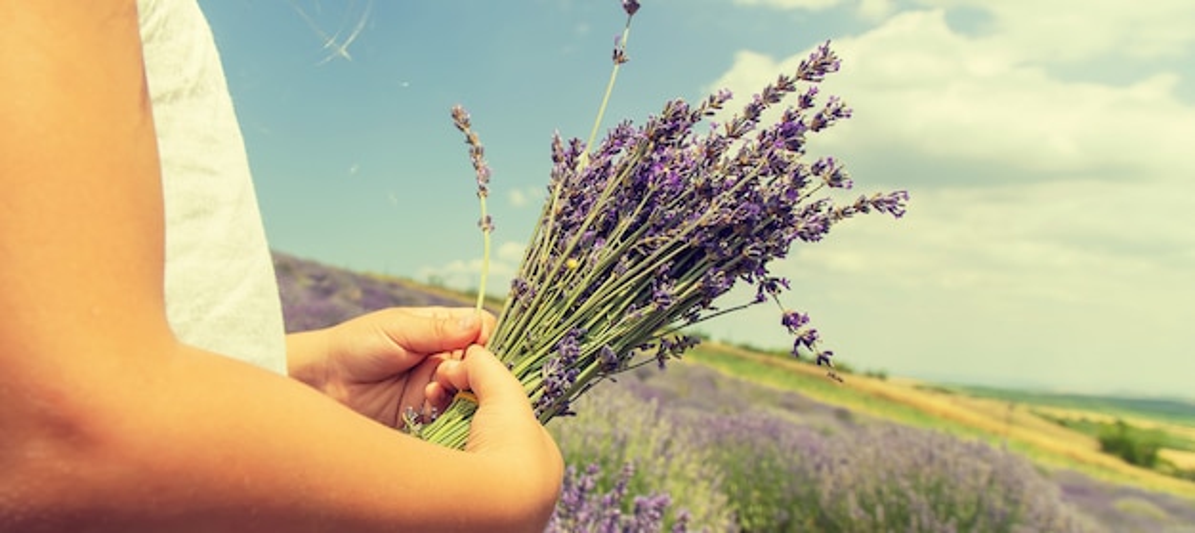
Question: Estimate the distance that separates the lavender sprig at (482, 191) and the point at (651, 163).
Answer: Just about 9.9 cm.

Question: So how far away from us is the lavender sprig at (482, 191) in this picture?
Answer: 83.9 cm.

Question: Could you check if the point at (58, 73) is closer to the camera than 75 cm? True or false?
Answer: true

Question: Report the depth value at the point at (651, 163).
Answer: 80.8 cm.

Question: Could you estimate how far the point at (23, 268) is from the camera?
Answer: Maybe 50.7 cm.

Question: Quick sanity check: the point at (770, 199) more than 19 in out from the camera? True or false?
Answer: true

